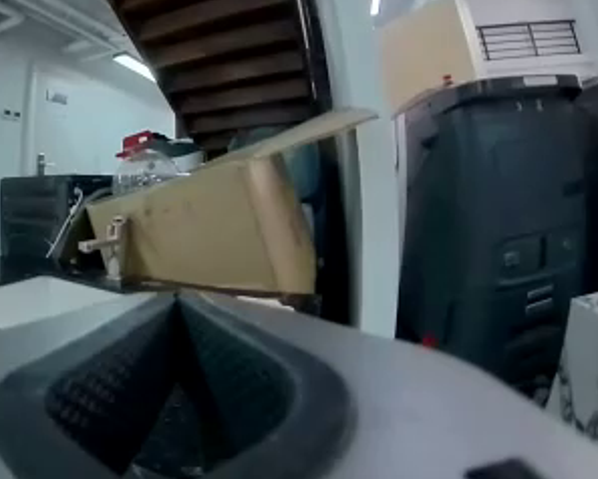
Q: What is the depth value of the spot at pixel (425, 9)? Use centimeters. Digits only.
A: 184.4
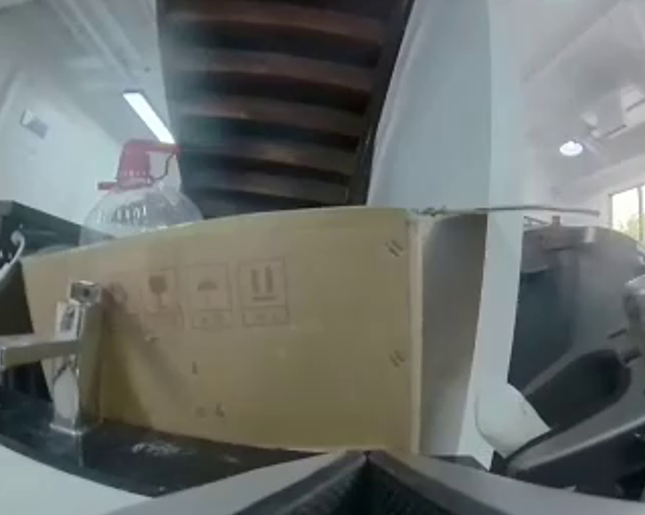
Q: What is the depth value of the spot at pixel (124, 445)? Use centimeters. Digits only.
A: 27.5
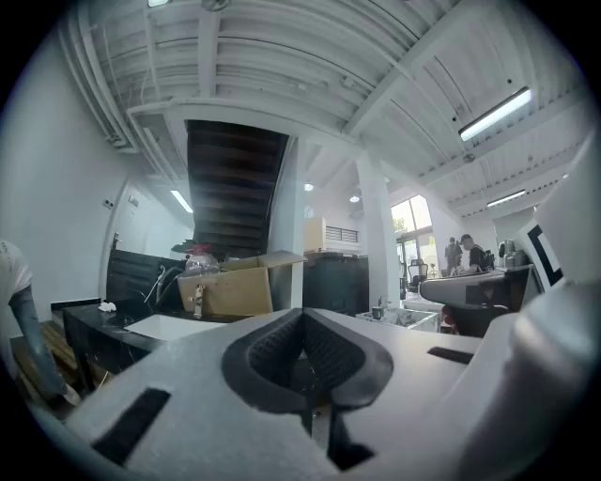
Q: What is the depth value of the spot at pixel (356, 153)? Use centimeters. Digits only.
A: 170.9
